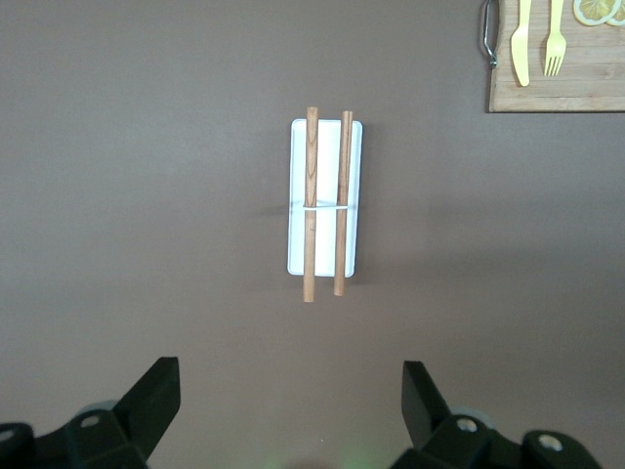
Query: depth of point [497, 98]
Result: 54.3 cm.
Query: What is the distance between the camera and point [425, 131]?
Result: 56.7 cm.
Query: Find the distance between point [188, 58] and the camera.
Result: 55.5 cm.
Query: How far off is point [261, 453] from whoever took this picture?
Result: 67.1 cm.
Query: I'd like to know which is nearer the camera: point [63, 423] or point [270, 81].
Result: Point [270, 81].
